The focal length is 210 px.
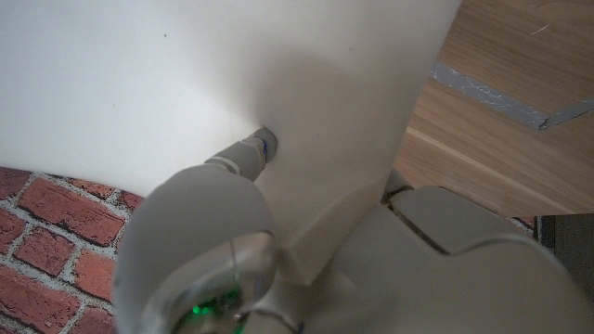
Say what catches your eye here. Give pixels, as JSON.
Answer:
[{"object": "foam", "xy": [186, 75]}]

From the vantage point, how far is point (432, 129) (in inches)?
12.10

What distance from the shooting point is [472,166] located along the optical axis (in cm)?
34.4

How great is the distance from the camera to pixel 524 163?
29.5 cm

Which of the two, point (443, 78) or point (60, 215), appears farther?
point (60, 215)

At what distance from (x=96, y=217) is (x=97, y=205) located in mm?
20

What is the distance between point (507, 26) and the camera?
0.174 metres

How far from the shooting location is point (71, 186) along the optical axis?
1.266ft

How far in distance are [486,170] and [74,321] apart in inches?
28.31

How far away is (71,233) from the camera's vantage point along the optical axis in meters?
0.369

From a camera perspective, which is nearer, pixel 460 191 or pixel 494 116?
pixel 494 116

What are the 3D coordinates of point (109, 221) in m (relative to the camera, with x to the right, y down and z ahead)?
(-0.340, 0.084, 0.383)

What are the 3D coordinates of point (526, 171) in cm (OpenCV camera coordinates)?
(34.6, -0.1, 30.5)

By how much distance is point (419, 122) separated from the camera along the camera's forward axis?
30.5cm

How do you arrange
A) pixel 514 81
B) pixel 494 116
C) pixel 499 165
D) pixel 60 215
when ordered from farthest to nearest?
pixel 60 215 > pixel 499 165 > pixel 494 116 > pixel 514 81

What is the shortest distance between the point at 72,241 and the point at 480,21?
2.063 ft

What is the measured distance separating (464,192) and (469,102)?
0.253m

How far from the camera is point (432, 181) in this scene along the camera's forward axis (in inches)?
16.98
